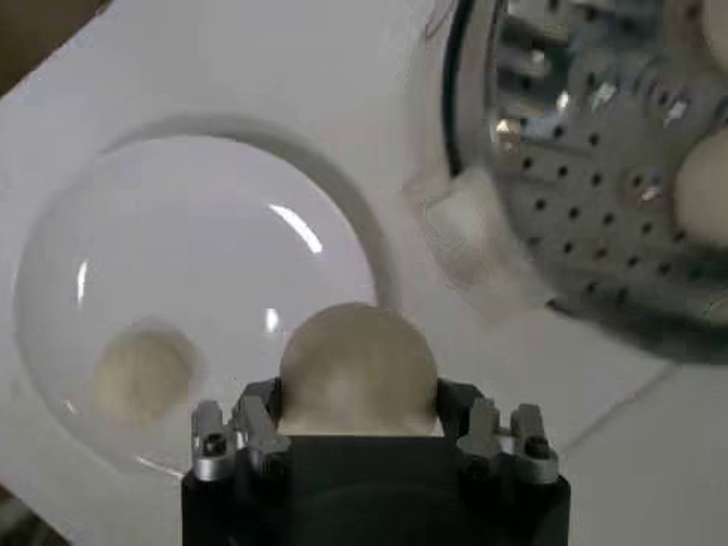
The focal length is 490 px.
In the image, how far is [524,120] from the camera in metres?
0.308

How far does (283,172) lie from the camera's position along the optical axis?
405 mm

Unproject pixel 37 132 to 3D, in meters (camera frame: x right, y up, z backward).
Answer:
(-0.275, 0.118, -0.391)

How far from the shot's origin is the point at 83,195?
1.285ft

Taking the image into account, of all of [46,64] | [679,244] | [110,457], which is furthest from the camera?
[110,457]

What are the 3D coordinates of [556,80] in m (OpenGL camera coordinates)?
(0.119, 0.119, -0.306)

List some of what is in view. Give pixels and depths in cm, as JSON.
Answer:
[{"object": "held baozi", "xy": [356, 371], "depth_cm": 22.2}, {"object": "white block", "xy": [472, 238], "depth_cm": 25.9}]

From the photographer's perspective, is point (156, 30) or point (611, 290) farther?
point (156, 30)

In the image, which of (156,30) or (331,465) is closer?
(331,465)

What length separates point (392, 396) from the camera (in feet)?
0.730

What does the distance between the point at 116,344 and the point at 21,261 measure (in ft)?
0.346

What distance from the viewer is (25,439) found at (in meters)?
0.443

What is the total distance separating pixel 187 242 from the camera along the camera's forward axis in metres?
0.425

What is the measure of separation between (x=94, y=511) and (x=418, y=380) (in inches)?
16.74

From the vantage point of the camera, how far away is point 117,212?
16.03 inches

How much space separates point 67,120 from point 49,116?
15mm

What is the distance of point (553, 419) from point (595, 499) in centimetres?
8.3

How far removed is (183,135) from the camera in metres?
0.410
